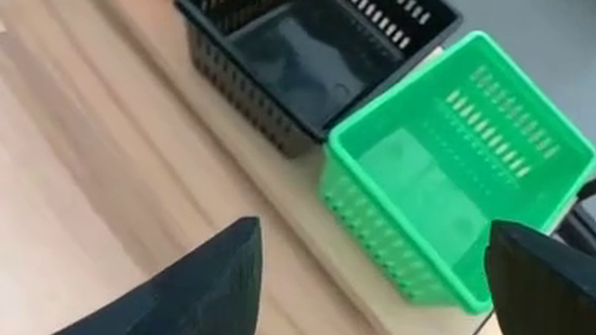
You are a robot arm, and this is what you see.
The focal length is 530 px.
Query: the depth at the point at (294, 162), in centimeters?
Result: 32.1 cm, roughly.
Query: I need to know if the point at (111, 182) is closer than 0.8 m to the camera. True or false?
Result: true
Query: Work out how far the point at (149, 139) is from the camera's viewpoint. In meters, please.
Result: About 0.351 m from the camera.
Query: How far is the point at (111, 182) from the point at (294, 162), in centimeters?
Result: They're about 11.2 cm apart.
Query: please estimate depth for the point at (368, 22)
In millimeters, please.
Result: That's 383 mm.
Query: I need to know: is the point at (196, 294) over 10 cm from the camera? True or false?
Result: false
